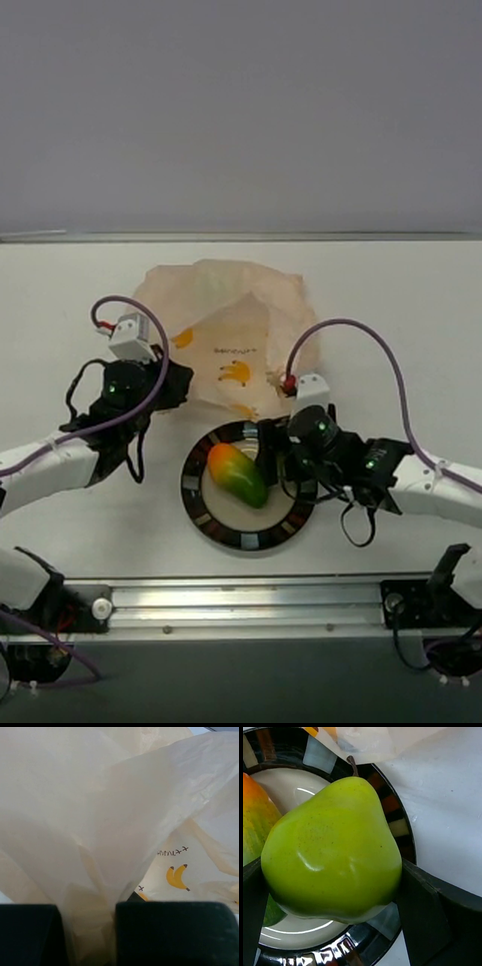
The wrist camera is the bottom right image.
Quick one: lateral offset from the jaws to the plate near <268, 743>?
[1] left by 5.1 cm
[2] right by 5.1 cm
[1] left by 5.1 cm
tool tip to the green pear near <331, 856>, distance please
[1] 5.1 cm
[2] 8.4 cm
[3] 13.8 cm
[1] 5.1 cm
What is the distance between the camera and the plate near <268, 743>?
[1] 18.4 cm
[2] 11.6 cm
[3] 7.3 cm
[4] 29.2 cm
[1] 18.4 cm
